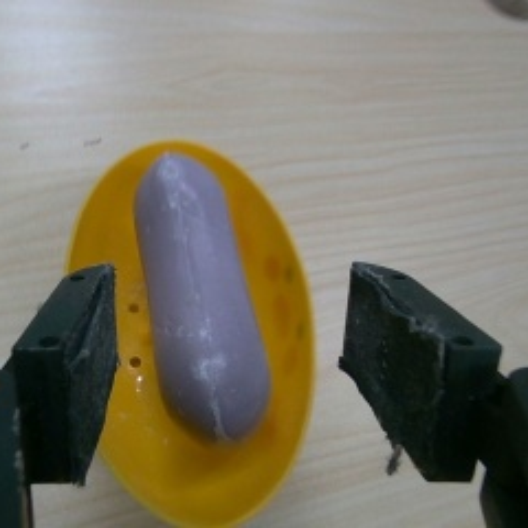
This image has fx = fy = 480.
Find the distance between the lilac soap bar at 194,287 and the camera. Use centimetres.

14.0 cm

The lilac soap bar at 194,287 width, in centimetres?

3.0 cm

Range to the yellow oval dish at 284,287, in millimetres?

160 mm

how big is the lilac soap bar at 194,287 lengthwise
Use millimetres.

88 mm

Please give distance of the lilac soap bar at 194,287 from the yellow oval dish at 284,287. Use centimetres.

3.7 cm

